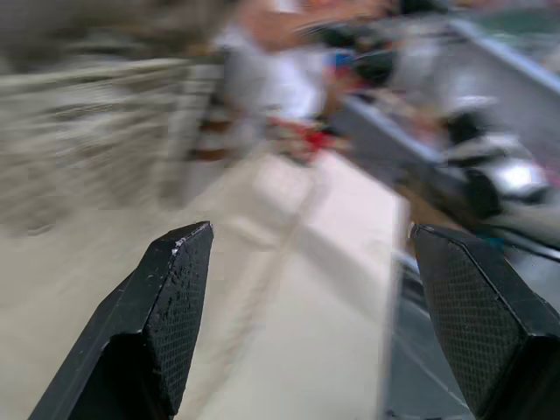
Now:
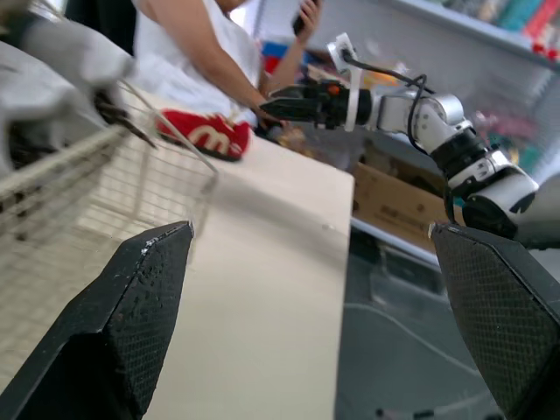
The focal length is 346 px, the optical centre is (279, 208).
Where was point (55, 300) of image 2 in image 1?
hidden
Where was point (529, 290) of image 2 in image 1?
on the gripper
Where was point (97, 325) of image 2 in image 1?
on the gripper
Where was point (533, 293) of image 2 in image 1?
on the gripper
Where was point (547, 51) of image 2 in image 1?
out of view
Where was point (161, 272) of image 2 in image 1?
on the gripper
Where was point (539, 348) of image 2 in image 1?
on the gripper
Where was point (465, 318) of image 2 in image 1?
on the gripper
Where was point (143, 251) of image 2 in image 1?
on the gripper
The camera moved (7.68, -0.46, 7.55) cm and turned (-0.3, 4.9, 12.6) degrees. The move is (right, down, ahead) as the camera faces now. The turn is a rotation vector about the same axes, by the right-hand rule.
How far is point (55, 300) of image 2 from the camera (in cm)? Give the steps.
Same point in image 1: hidden, so can't triangulate
Depth ≈ 27.2 cm
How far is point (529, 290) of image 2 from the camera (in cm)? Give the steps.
Same point in image 1: it moves with the camera, so can't triangulate
Depth ≈ 6.2 cm
